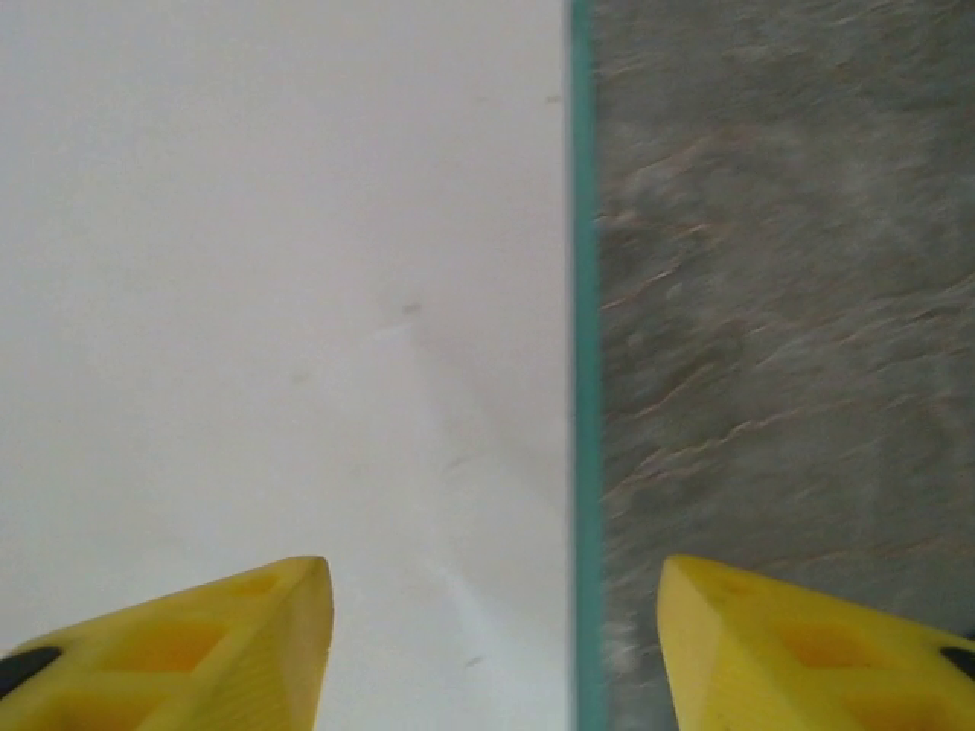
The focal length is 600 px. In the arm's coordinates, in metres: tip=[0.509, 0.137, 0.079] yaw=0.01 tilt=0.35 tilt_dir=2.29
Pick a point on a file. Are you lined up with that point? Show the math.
File: pixel (274, 274)
Going straight down, the gripper lands at: (548, 460)
Error right in the image ≈ -0.072 m
Error up in the image ≈ 0.045 m
Image right, in the arm's axes = (cos(yaw), sin(yaw)) = (cos(0.01), sin(0.01)) = (1.000, 0.010)
Image up, in the arm's axes = (-sin(yaw), cos(yaw)) = (-0.010, 1.000)
Move = error right * image right + error up * image up = -0.072 * (1.000, 0.010) + 0.045 * (-0.010, 1.000) = (-0.072, 0.044) m
New position = tip + move = (0.509, 0.137) + (-0.072, 0.044) = (0.437, 0.181) m
Length of the move = sqrt((-0.072)^2 + 0.044^2) = 0.084 m
Lined up (within 0.02 m)? 0.084 >= 0.02, so no
